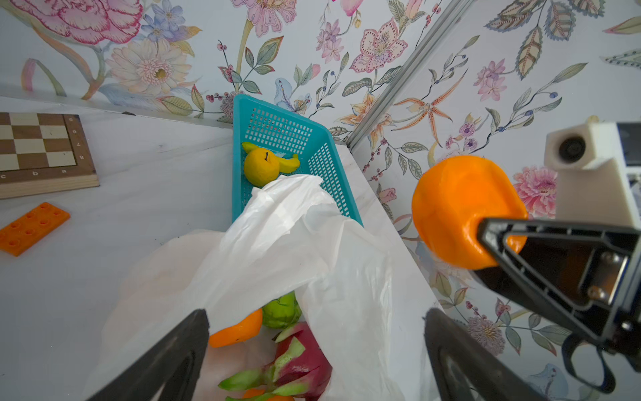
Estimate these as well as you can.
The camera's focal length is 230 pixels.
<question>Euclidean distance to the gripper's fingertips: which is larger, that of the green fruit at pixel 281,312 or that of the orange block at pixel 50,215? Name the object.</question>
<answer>The orange block.</answer>
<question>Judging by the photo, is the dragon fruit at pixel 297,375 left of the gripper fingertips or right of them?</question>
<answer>Left.</answer>
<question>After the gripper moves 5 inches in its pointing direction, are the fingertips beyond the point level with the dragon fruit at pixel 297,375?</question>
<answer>Yes.</answer>
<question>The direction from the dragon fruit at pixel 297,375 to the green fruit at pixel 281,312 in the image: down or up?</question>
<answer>Up.</answer>
